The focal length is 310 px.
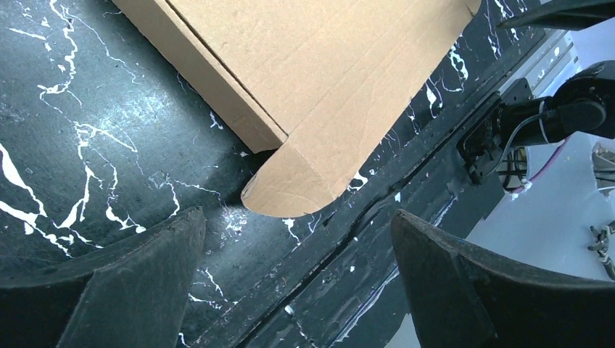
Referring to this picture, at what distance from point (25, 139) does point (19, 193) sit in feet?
0.111

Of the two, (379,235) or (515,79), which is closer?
(379,235)

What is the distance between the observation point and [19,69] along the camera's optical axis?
0.195 meters

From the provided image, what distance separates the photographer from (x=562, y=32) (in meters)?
0.568

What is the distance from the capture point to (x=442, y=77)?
0.396m

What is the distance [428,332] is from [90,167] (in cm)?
22.3

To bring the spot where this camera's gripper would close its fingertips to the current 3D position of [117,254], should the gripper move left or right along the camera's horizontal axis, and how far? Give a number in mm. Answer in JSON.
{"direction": "left", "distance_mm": 50}

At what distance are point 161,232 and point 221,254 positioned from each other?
0.155m

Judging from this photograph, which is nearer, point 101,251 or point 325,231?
point 101,251

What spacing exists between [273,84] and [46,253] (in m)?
0.184

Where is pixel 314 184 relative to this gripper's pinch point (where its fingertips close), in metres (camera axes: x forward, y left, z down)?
(0.076, -0.011, -0.012)

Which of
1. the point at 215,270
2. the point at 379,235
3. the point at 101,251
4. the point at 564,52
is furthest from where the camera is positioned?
the point at 564,52

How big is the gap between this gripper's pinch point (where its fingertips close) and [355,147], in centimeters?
11.2

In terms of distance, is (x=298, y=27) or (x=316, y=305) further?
(x=316, y=305)

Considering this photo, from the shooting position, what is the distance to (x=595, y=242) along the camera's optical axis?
60.0 centimetres

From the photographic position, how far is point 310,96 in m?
0.226

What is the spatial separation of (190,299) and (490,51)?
503mm

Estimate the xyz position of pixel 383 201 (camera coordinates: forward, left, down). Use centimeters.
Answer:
(34.6, -9.0, 2.7)

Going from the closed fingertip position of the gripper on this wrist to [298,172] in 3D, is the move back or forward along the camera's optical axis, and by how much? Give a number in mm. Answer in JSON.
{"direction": "forward", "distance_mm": 71}

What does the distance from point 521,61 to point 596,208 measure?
0.354m

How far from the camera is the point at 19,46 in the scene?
195 millimetres

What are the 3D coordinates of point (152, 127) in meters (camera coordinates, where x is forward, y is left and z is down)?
(0.231, 0.111, -0.036)

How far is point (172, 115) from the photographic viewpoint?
0.783ft

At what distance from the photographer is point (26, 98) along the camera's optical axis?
0.196m

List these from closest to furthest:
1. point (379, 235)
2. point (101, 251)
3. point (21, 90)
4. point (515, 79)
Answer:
point (101, 251) < point (21, 90) < point (379, 235) < point (515, 79)

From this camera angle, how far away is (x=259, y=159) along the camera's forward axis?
0.890 ft

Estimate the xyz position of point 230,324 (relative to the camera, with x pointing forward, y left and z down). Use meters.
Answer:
(0.258, 0.059, 0.122)
